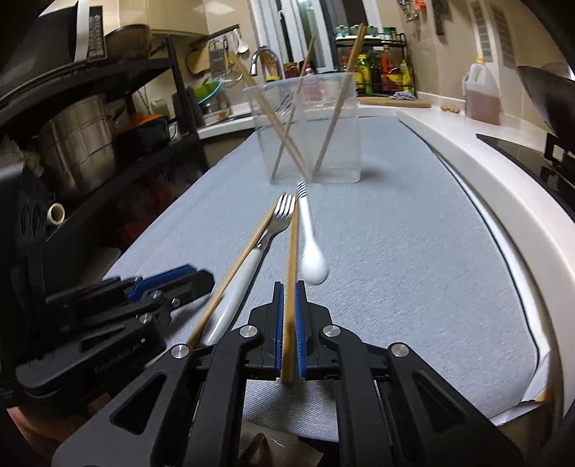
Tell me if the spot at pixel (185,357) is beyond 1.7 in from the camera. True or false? true
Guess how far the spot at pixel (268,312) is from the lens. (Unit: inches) 3.7 in
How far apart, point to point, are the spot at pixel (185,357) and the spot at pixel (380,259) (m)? 0.165 m
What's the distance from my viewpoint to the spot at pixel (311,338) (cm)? 7.8 cm
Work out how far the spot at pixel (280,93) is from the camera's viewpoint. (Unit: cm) 24.5 cm
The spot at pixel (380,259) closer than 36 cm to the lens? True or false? true
